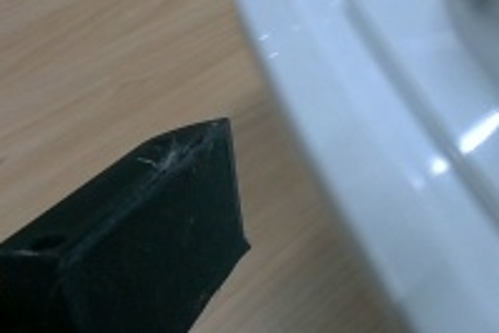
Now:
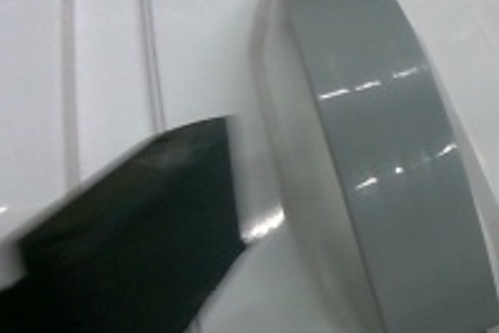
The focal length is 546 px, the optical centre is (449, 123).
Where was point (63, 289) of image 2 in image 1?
on the gripper
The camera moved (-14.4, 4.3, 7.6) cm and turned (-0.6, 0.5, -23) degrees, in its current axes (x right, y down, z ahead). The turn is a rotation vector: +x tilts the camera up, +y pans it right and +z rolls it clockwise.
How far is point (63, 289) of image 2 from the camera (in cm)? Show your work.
Match in image 1: it moves with the camera, so can't triangulate
Depth ≈ 5.6 cm
